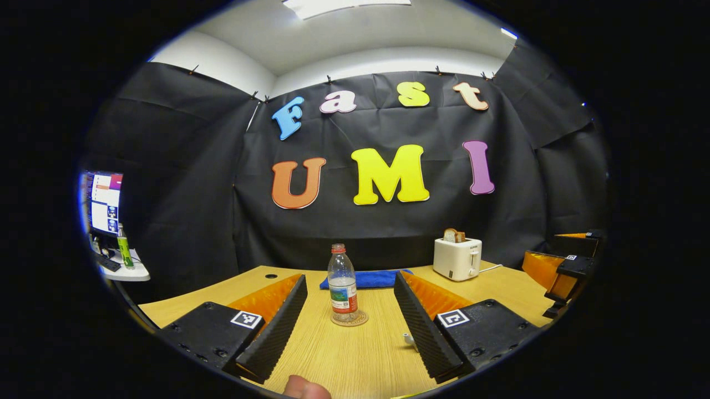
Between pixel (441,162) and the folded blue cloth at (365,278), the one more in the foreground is the folded blue cloth at (365,278).
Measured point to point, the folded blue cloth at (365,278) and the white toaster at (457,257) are 29.8cm apart.
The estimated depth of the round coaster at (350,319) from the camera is 29.1cm.
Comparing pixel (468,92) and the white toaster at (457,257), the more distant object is pixel (468,92).
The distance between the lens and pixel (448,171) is 64.3cm.
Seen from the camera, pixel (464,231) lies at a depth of 61.3cm.
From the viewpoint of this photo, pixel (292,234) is 70.4cm away.
